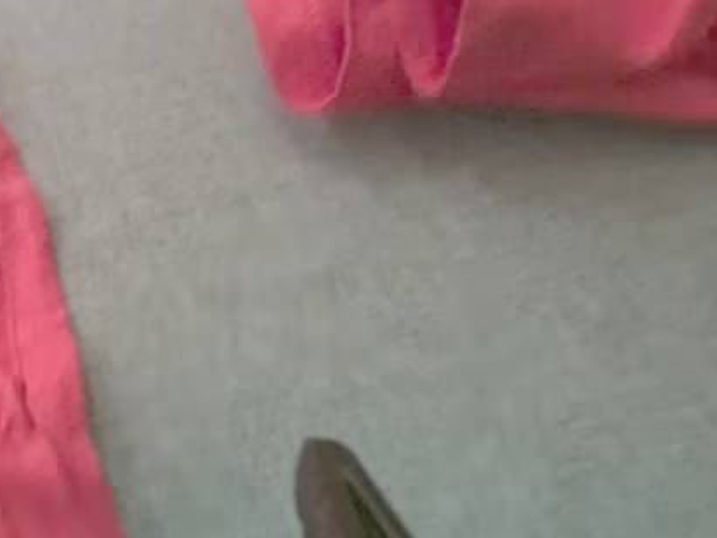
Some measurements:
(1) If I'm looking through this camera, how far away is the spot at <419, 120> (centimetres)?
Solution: Somewhere near 22.2 centimetres.
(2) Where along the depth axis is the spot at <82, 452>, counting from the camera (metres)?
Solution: 0.139 metres.
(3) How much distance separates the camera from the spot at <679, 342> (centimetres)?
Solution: The camera is 17.7 centimetres from the spot at <679, 342>.
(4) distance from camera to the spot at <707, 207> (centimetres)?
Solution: About 20.3 centimetres from the camera.
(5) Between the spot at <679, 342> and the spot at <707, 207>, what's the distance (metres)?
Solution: ~0.039 metres
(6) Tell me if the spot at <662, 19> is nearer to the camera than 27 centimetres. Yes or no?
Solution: yes
